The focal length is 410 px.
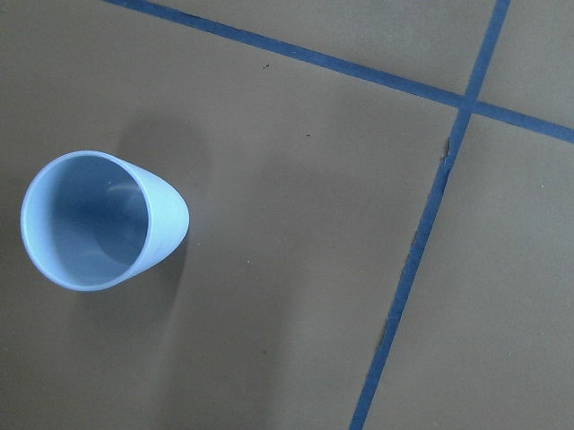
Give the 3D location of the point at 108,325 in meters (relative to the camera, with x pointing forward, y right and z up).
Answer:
(0.339, -0.147, -0.092)

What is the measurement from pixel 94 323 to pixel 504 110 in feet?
1.198

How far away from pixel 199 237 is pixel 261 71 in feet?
0.465

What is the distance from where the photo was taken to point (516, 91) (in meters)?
0.314

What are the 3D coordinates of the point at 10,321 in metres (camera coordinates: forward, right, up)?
(0.345, -0.232, -0.090)

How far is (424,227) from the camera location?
12.58 inches

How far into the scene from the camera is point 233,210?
0.331 meters

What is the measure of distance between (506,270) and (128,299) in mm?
298

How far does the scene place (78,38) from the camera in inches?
13.40

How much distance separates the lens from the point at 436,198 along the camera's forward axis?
0.319 metres

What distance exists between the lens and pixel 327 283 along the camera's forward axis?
1.067 feet

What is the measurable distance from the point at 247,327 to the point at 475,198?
0.204 m

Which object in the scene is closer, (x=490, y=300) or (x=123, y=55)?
(x=490, y=300)

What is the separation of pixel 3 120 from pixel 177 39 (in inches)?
6.37

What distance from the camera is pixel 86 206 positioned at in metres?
0.299

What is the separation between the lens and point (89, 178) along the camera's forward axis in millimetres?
279

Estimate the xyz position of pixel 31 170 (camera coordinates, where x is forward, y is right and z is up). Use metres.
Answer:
(0.344, -0.213, 0.036)

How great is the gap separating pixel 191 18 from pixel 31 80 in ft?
0.470

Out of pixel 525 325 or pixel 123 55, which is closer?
pixel 525 325

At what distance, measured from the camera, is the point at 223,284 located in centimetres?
33.2

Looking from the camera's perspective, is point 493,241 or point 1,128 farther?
point 1,128
